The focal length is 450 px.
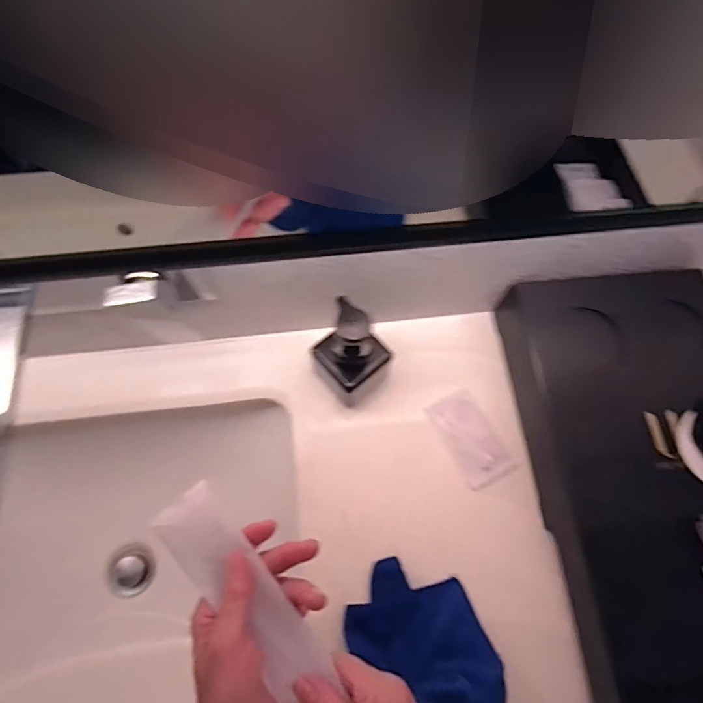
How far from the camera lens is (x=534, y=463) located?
19.48 inches

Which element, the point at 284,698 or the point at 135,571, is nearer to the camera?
the point at 284,698

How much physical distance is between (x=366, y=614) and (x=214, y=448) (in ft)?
0.87

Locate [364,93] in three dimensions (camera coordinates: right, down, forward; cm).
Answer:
(1.7, -33.6, 57.9)

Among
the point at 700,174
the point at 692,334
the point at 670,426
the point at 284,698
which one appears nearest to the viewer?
the point at 284,698

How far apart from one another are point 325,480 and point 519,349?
0.27 metres

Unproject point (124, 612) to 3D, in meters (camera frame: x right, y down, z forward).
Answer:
(-0.292, 0.337, 0.574)

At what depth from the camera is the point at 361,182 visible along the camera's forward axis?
0.62m

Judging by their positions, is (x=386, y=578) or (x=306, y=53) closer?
(x=386, y=578)

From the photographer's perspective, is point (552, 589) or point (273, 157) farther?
point (273, 157)

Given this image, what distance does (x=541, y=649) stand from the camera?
0.45 m

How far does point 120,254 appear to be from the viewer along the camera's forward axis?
0.658ft

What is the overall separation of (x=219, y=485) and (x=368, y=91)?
0.54m

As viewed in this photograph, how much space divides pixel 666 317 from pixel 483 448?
0.25 metres

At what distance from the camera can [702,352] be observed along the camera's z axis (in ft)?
1.59

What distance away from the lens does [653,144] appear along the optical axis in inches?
25.17

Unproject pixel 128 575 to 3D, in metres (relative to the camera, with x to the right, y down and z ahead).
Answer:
(-0.304, 0.305, 0.607)

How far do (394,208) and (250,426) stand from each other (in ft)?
1.22

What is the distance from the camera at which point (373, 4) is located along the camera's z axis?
0.54 m

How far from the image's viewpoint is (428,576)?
18.97 inches

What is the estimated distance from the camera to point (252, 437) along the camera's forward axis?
57.6 cm

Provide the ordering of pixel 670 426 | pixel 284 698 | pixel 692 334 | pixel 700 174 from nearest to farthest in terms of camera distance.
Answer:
pixel 284 698 → pixel 670 426 → pixel 692 334 → pixel 700 174

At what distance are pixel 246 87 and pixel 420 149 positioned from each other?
27.7 cm
